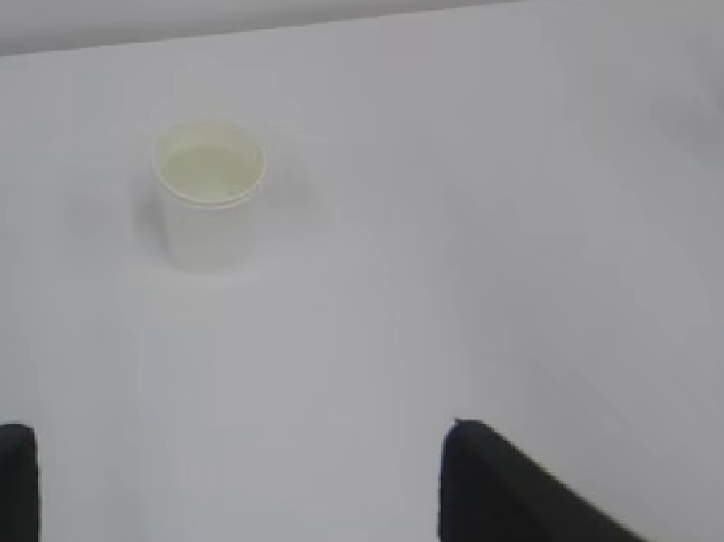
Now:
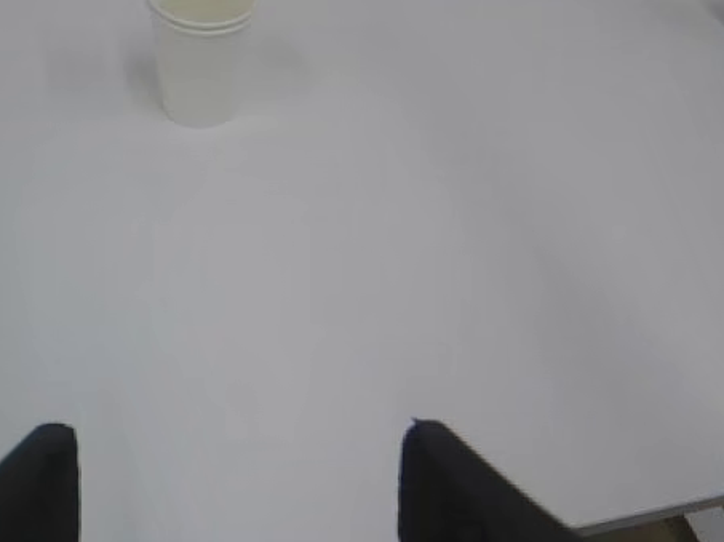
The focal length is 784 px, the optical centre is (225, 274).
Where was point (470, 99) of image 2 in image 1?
[488, 243]
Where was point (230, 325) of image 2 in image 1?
[241, 526]
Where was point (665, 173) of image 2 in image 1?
[693, 332]
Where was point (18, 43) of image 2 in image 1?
[26, 186]
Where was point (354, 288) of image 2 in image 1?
[368, 479]
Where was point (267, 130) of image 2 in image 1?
[278, 284]
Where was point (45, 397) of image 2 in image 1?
out of view
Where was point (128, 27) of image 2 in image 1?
[137, 163]
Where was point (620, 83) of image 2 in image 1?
[645, 221]
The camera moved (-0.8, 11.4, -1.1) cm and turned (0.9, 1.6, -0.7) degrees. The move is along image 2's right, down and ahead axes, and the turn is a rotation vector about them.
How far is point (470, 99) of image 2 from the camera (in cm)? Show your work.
Same point in image 1: (488, 243)
Lens distortion: small
Corrected for the turn = (488, 243) rotated by (-0.9, -1.6, 0.7) degrees = (464, 259)
Parallax in y = 259 − 99 = 160 px
Pixels from centre = 259 − 274 = -15 px
Depth = (focal length × move down − pixels from centre × move ahead) ÷ parallax = (784 × 11.4 − (-15) × (-1.1)) ÷ 160 = (8937.6 − 16.5) ÷ 160 = 8921.1 ÷ 160 = 55.8 cm
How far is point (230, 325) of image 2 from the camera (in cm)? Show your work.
Same point in image 1: (241, 526)
Lens distortion: small
Corrected for the turn = (241, 526) rotated by (-0.9, -1.6, 0.7) degrees = (216, 540)
Parallax in y = 540 − 325 = 215 px
Pixels from centre = 540 − 274 = 266 px
Depth = (focal length × move down − pixels from centre × move ahead) ÷ parallax = (784 × 11.4 − 266 × (-1.1)) ÷ 215 = (8937.6 − (-292.6)) ÷ 215 = 9230.2 ÷ 215 = 42.9 cm
